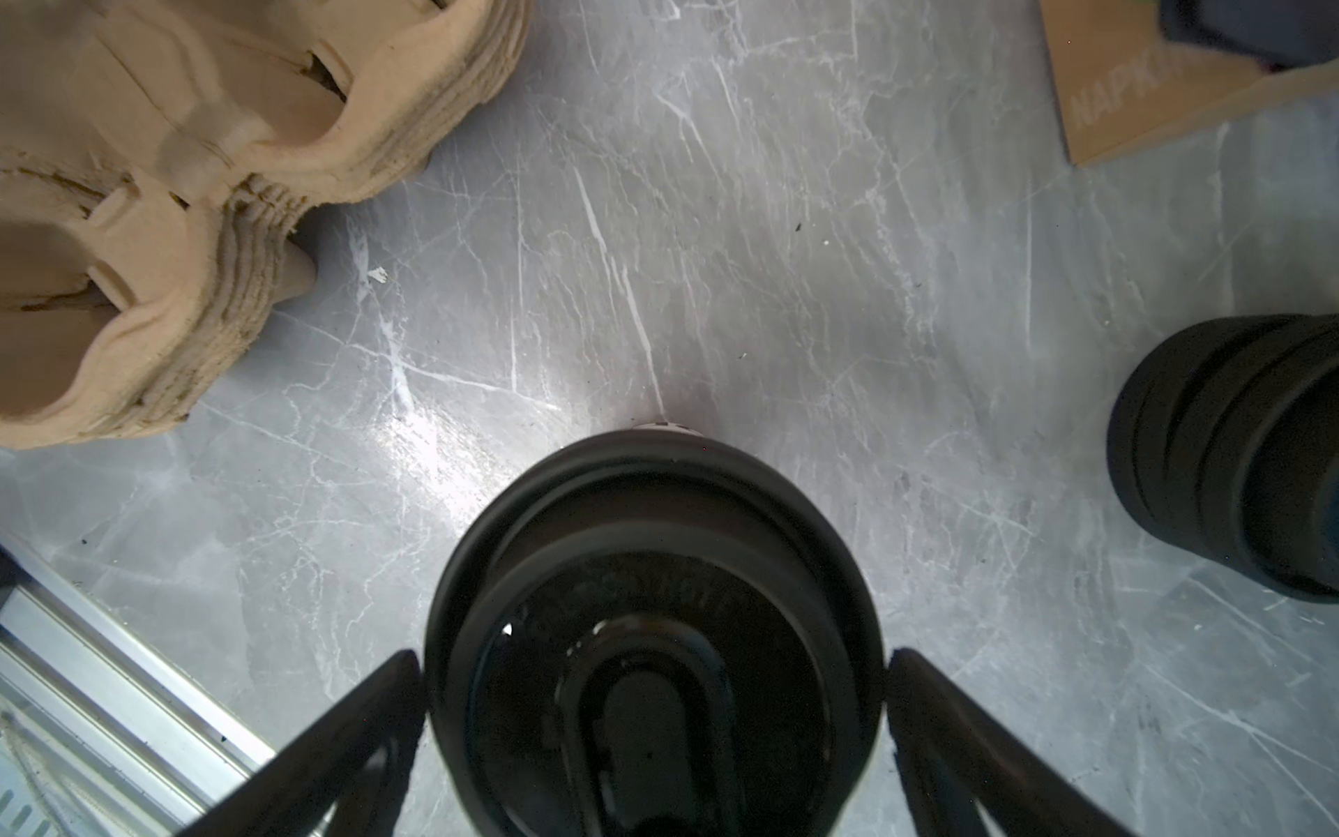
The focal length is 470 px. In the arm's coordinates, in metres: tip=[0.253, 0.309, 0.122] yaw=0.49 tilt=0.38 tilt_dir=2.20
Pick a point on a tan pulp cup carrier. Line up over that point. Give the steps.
Tan pulp cup carrier: at (192, 120)
Spot straight below the gripper: (648, 674)
Error right in the image ≈ -0.127 m
Error up in the image ≈ 0.120 m
Image right, in the arm's axes = (cos(yaw), sin(yaw)) = (cos(0.49), sin(0.49)) = (0.882, 0.471)
Image up, in the arm's axes = (-sin(yaw), cos(yaw)) = (-0.471, 0.882)
Move = error right × image right + error up × image up = -0.127 × (0.882, 0.471) + 0.120 × (-0.471, 0.882) = (-0.169, 0.046) m
New position = tip + move = (0.253, 0.309) + (-0.169, 0.046) = (0.084, 0.355) m
Length of the move = √((-0.169)² + 0.046²) = 0.175 m
Already lined up (within 0.02 m)? 0.175 ≥ 0.02, so no
